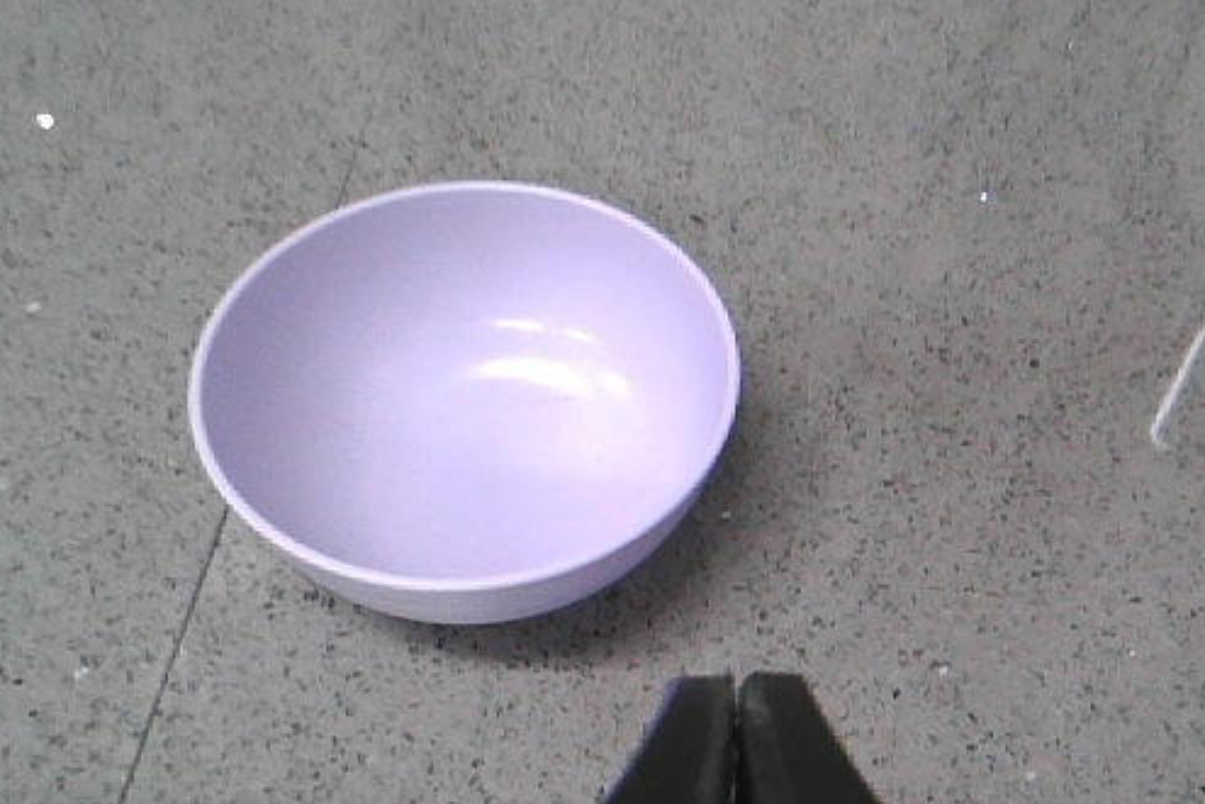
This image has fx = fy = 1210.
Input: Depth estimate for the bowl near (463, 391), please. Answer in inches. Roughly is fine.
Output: roughly 14 in
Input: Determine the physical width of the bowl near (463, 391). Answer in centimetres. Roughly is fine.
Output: roughly 13 cm
